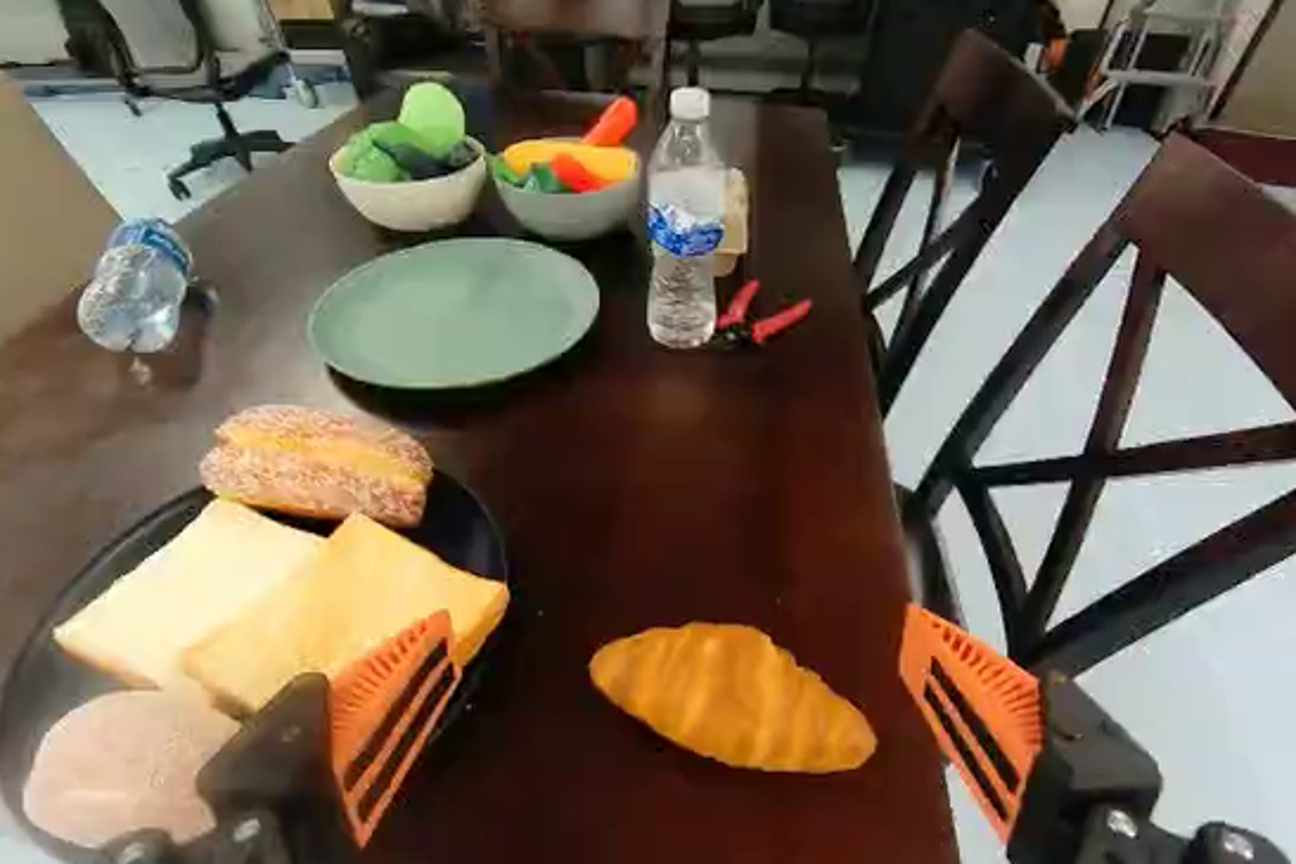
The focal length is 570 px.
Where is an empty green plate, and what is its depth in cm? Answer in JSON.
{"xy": [458, 313], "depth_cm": 52.9}
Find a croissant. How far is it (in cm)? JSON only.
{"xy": [733, 699], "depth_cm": 25.9}
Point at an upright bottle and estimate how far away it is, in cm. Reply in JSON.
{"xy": [685, 223], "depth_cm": 42.1}
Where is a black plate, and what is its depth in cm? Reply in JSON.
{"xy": [482, 538], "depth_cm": 35.0}
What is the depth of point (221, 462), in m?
0.326
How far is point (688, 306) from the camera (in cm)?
48.2
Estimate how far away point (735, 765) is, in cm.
26.9
